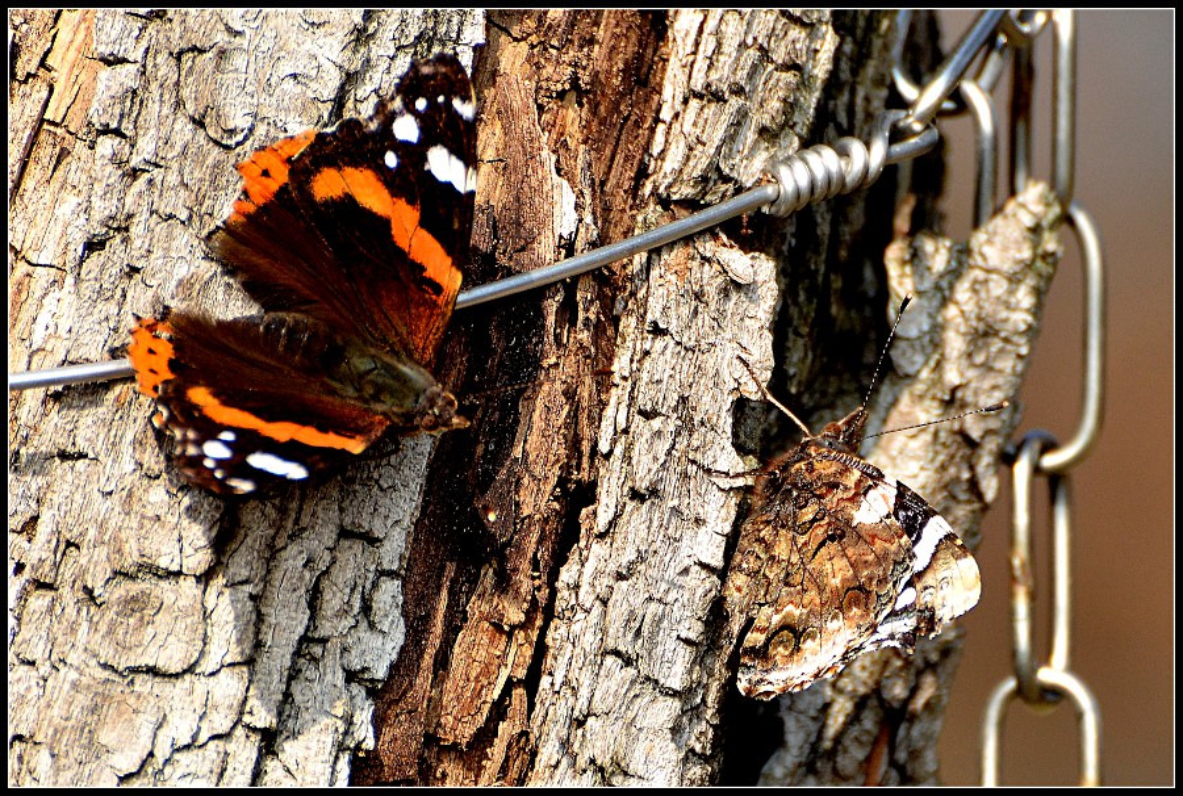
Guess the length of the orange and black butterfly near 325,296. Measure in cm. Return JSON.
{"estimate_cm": 6.0}
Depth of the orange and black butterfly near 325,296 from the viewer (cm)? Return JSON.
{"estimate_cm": 16.0}
